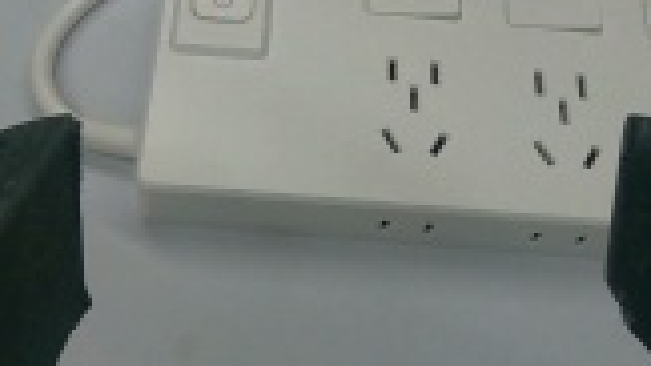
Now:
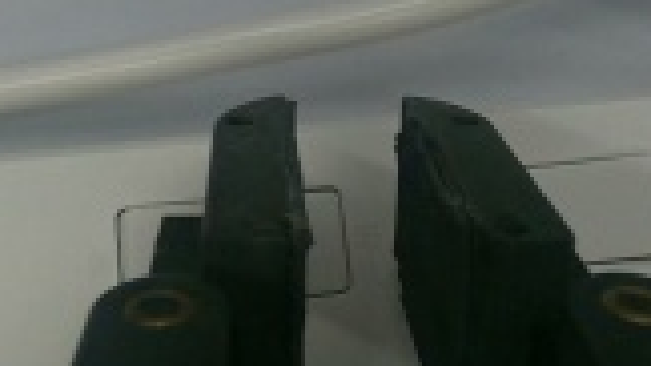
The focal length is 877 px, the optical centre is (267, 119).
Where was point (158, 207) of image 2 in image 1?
out of view
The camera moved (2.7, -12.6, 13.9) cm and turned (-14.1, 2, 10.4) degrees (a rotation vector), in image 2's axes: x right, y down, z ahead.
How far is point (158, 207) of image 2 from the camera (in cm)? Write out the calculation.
In image 1: out of view, so can't triangulate
Depth by eye ≈ 11.5 cm
